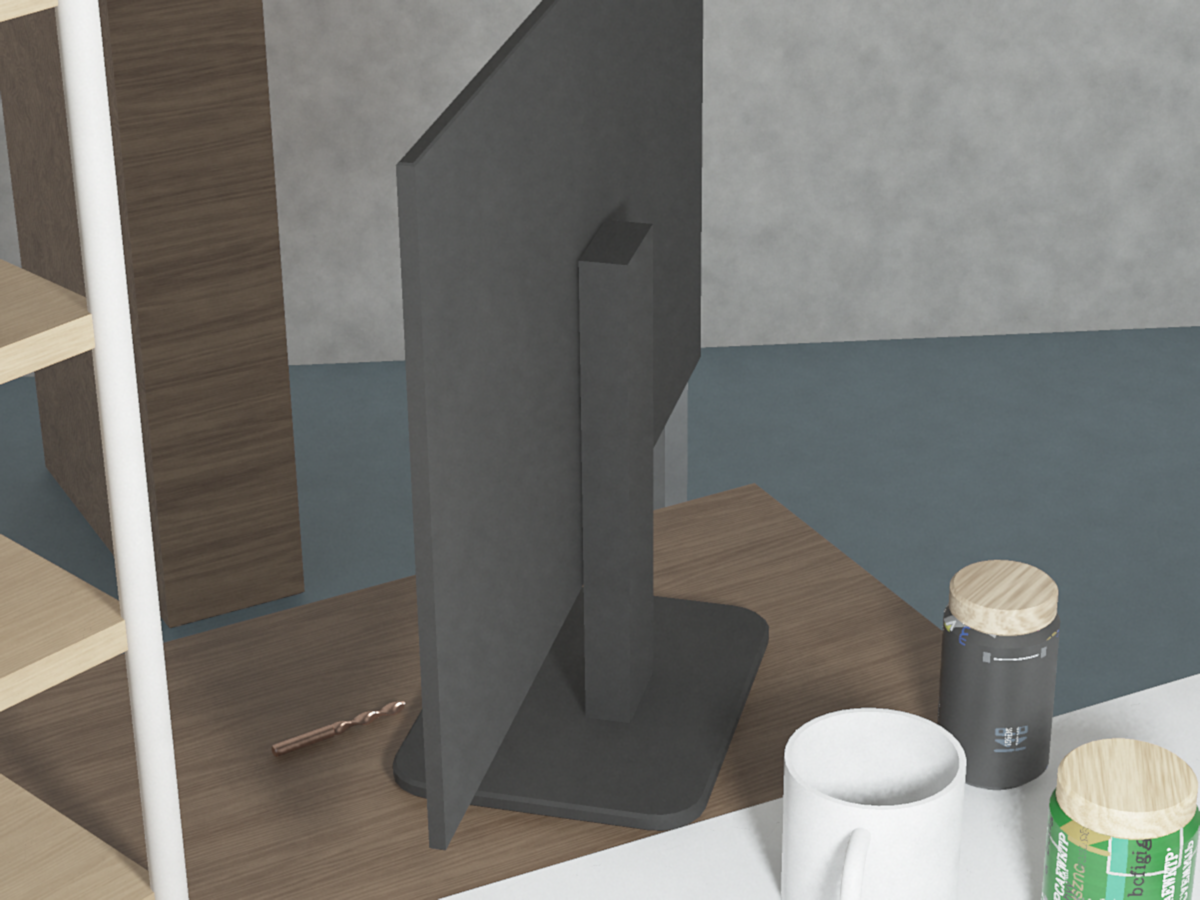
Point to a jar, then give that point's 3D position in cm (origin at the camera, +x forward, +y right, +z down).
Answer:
[1000, 671], at (135.2, 20.5, 11.3)

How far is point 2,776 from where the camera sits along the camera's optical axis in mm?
1388

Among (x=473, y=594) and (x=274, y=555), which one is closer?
(x=473, y=594)

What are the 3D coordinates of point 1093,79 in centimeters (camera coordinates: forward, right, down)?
(369.8, 69.0, -51.8)

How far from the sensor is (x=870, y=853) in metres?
1.249

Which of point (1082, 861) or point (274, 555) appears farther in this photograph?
point (274, 555)

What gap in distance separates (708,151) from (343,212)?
0.518 meters

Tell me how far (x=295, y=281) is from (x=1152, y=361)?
122.7 cm

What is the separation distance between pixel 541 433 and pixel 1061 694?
1.827 m

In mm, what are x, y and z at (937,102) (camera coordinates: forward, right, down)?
(3695, 472, -486)

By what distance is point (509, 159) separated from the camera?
117.9 centimetres

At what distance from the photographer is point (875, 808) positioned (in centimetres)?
123.8

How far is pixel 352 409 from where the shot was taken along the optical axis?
3.672 meters

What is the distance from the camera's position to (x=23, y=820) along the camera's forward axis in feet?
4.439

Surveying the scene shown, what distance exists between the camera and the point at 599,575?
139.8 centimetres

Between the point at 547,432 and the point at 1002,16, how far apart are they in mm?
2488

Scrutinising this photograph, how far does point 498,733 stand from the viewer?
1267 mm

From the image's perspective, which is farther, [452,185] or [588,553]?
[588,553]
